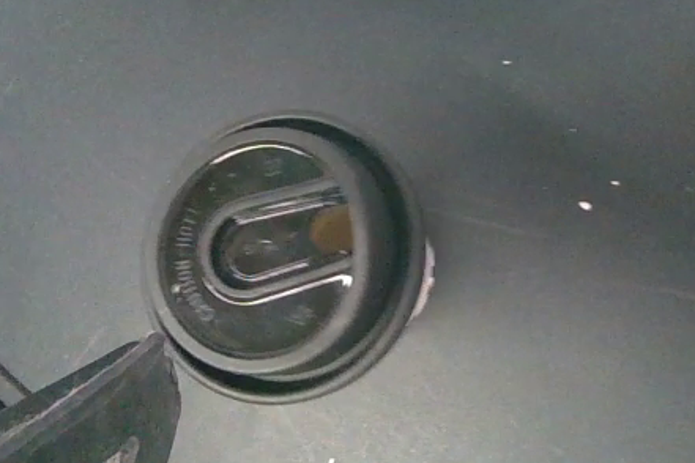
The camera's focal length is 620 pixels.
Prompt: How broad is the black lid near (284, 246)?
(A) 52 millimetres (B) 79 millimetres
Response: (B)

